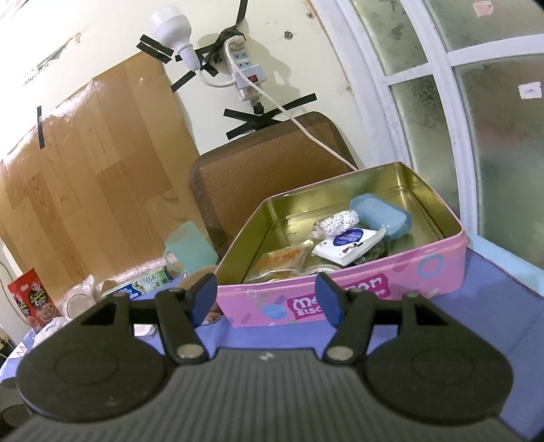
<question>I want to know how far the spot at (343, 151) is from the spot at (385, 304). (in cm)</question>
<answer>~53.3 cm.</answer>
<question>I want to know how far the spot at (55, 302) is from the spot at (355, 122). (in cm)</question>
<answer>~104.4 cm.</answer>
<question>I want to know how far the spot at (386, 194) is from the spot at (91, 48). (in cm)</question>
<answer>~80.4 cm.</answer>
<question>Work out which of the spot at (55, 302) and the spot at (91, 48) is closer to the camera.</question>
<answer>The spot at (91, 48).</answer>
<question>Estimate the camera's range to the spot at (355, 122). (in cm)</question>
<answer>~57.6 cm.</answer>
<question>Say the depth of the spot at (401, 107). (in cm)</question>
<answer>~48.4 cm.</answer>
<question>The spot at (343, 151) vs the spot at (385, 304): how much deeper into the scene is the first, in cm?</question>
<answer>~47.9 cm.</answer>
